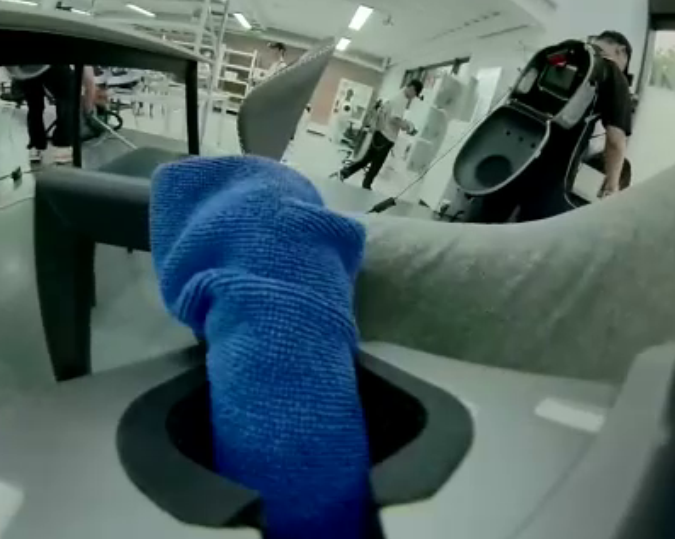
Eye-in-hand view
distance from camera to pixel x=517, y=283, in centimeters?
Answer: 10.9 cm
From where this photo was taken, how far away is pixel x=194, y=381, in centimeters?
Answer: 7.2 cm
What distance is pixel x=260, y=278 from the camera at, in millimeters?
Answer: 73 mm
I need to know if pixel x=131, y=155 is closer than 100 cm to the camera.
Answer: yes
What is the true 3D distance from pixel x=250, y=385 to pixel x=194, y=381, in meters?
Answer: 0.021 m
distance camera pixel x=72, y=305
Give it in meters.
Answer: 0.104 m
